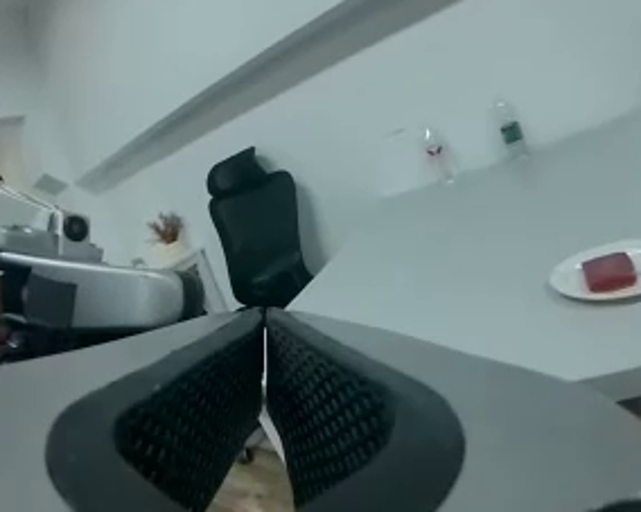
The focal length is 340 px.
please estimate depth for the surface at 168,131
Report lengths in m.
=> 1.68 m
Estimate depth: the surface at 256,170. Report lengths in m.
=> 1.42 m
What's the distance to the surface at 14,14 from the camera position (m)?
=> 1.66 m
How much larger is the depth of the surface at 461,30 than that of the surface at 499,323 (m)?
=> 0.52 m
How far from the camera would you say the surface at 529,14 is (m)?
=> 0.86 m
